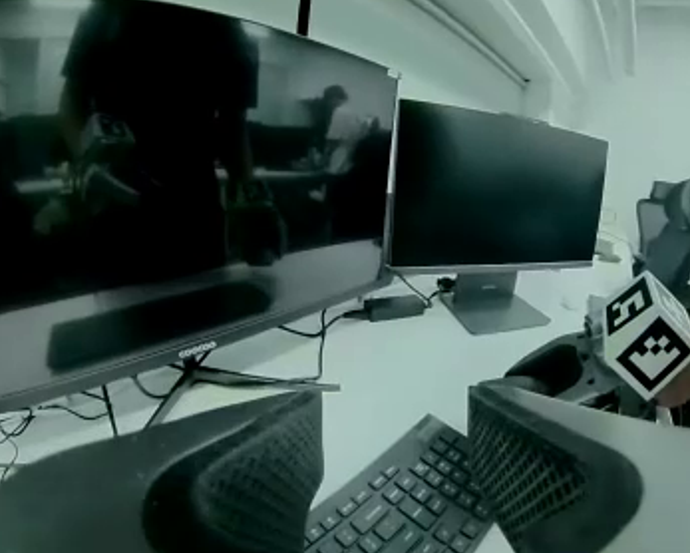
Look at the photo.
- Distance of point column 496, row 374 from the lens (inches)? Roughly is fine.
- 18 inches from the camera.
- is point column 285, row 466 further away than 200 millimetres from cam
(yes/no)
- No
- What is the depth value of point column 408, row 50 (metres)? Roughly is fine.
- The depth is 0.93 metres.
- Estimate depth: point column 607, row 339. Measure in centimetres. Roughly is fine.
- The camera is 20 centimetres from point column 607, row 339.
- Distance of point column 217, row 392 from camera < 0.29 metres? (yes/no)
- No
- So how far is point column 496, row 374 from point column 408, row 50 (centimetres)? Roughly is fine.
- I'd say 113 centimetres.
